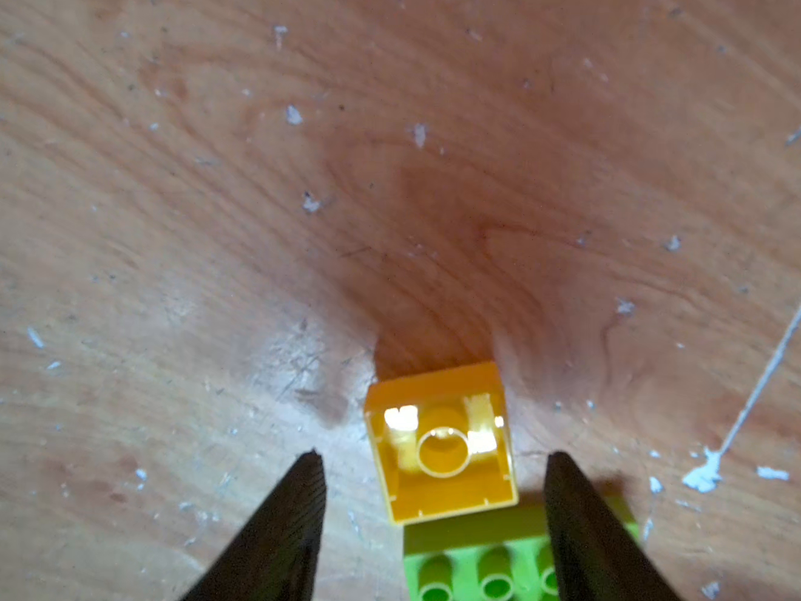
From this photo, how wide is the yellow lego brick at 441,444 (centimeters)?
About 3.2 centimeters.
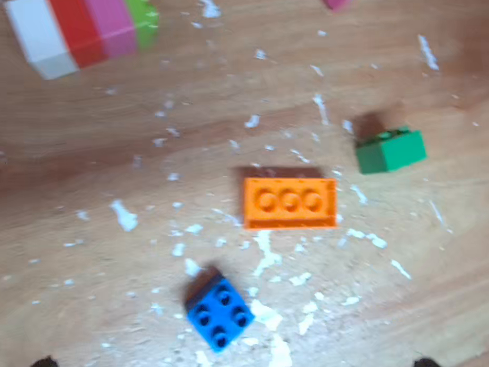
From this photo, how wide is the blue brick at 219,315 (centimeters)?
About 3.1 centimeters.
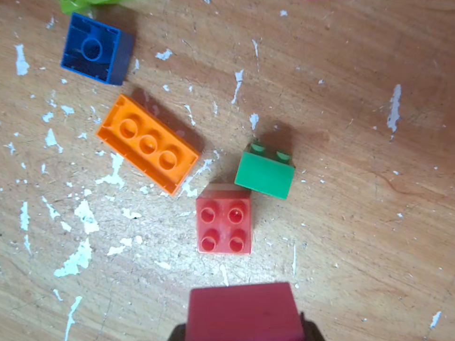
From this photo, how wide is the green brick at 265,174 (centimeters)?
About 3.2 centimeters.
